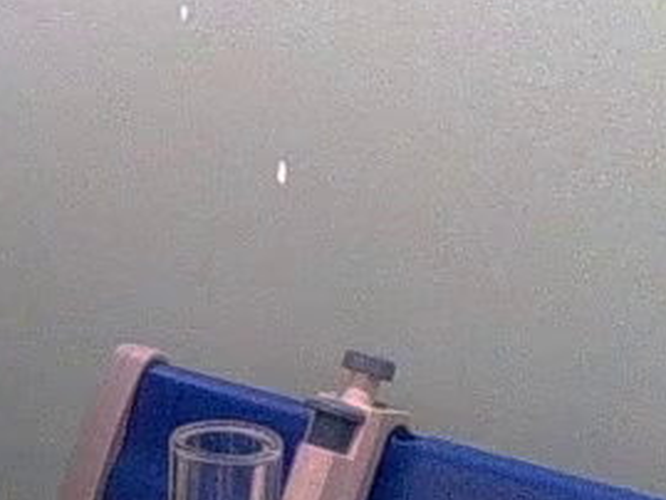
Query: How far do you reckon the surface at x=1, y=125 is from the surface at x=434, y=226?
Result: roughly 324mm
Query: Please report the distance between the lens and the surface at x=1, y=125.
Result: roughly 634mm
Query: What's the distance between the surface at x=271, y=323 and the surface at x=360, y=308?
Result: roughly 54mm
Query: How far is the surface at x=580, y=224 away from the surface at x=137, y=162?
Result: roughly 259mm
